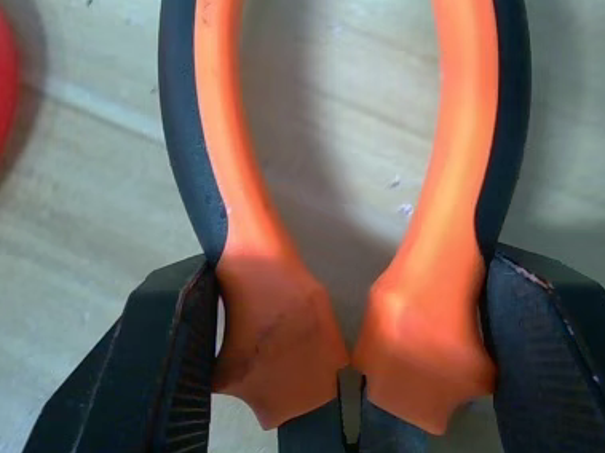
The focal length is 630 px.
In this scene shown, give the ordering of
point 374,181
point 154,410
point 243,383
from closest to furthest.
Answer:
point 154,410 < point 243,383 < point 374,181

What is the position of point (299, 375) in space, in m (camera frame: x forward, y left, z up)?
(0.090, 0.000, -0.021)

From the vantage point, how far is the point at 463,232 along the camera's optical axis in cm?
9.1

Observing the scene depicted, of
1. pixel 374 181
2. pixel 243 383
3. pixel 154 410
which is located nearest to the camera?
pixel 154 410

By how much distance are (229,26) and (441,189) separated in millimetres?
41

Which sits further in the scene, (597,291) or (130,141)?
(130,141)

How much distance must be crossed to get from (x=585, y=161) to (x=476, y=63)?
0.035m

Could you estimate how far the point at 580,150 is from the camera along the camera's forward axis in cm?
11.4

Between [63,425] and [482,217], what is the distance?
62 mm

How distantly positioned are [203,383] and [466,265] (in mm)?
40

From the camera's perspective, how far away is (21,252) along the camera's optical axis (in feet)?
0.367

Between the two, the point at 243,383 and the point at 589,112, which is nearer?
the point at 243,383

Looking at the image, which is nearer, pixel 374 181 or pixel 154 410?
pixel 154 410

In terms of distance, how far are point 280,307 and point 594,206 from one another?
61mm

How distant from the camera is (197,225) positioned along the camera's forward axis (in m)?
0.096

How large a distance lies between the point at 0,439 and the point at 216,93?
7.1 centimetres

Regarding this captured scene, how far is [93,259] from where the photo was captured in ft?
0.365

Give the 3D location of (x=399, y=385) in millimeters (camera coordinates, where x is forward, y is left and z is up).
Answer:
(87, -13, -22)

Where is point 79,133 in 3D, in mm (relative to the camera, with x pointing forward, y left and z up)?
(115, 41, 17)

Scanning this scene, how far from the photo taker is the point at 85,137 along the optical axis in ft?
0.376

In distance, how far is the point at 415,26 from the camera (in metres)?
0.118

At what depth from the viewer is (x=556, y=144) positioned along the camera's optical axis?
0.114m

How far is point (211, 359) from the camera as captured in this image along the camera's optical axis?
3.57 inches
